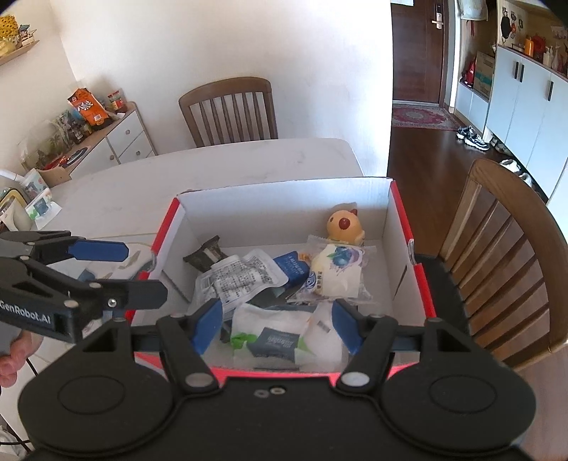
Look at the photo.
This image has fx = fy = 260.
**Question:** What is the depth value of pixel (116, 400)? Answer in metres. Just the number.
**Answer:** 0.043

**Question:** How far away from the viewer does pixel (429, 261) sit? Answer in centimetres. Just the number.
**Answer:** 66.8

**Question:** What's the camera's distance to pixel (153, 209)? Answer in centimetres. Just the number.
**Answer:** 50.3

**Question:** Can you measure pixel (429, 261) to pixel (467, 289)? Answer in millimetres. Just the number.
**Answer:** 142

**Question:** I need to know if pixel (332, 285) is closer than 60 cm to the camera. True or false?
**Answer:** True.

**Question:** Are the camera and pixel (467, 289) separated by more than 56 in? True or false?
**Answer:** False.

